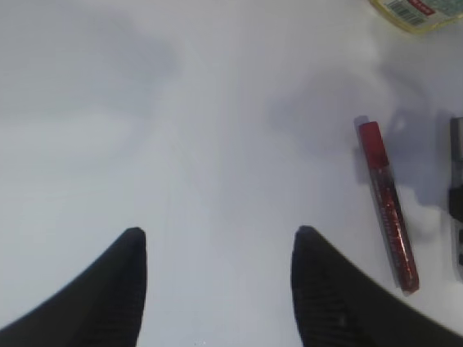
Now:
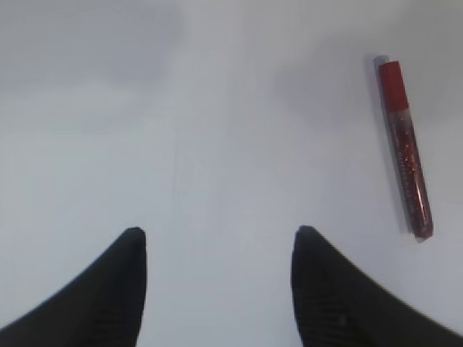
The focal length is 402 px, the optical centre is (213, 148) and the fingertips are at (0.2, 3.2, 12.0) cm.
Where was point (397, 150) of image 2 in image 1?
[381, 205]
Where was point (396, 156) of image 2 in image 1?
[379, 211]
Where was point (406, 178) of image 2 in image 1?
[390, 233]
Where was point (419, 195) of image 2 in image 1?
[403, 249]
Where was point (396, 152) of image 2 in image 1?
[379, 207]
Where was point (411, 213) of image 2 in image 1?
[397, 267]
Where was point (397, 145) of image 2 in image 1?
[380, 200]
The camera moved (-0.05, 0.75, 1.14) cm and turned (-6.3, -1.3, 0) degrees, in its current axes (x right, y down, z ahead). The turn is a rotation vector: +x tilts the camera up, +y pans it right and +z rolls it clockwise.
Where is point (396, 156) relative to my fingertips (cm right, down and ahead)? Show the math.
Same point in image 1: (379, 211)
Lens distortion: small, but there's too little parallax to triangulate reliably
Depth by eye ~ 28.2 cm
Right of the camera ~ 12.7 cm
Down from the camera ~ 0.5 cm
Offset = (right, down, depth) - fingertips = (12.7, 0.5, 28.2) - (0.2, 3.2, 12.0) = (12.5, -2.7, 16.2) cm
Is that point where the fingertips would close? no
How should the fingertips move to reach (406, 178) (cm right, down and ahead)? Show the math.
Same point in image 1: (390, 233)
Lens distortion: small, but there's too little parallax to triangulate reliably
Depth by eye ~ 27.9 cm
Right of the camera = (x - centre x) * depth / focal length = (406 - 213) * 27.9 / 402 = 13.4 cm
Down from the camera = (y - centre y) * depth / focal length = (178 - 148) * 27.9 / 402 = 2.1 cm
Offset = (right, down, depth) - fingertips = (13.4, 2.1, 27.9) - (0.2, 3.2, 12.0) = (13.2, -1.1, 15.9) cm
Is that point where the fingertips would close? no
